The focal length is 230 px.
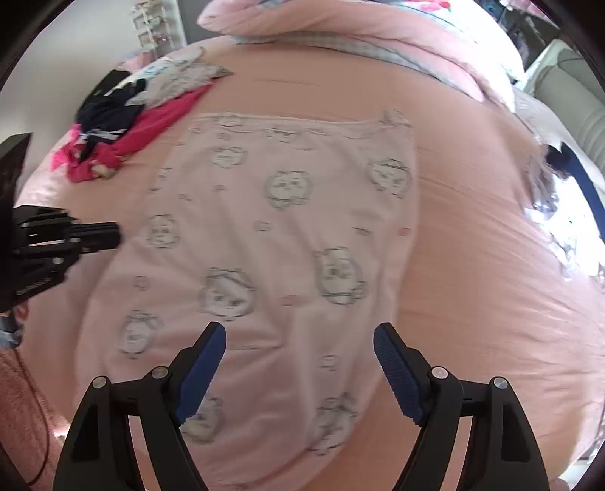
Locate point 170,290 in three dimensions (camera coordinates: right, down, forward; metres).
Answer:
(-0.112, 0.024, 0.175)

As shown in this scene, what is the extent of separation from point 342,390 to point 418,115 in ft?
1.429

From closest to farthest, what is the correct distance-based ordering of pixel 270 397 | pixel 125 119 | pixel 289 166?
1. pixel 270 397
2. pixel 289 166
3. pixel 125 119

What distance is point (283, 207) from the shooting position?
21.2 centimetres

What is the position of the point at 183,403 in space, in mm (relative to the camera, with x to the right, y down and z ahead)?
(-40, 47, 61)

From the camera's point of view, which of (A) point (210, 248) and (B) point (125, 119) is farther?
(B) point (125, 119)

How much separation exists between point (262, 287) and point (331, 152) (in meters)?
0.168

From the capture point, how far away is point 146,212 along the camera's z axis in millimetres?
219

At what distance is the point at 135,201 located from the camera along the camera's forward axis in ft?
0.752

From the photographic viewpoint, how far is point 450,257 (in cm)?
19.5

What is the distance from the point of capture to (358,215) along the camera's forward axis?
0.671 ft

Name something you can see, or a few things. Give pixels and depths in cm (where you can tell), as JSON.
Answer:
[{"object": "pale pink garment", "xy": [287, 234], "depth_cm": 19.9}, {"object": "red garment", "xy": [151, 125], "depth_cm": 28.7}, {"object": "pink bed sheet", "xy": [472, 264], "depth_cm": 19.2}, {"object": "folded pink quilt", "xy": [359, 27]}]

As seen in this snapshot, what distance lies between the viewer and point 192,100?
13.00 inches

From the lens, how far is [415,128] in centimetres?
29.6

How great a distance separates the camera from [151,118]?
0.293m

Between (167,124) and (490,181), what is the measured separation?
20.72 inches

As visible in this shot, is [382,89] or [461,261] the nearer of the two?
[461,261]

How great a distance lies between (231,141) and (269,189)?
10.6cm
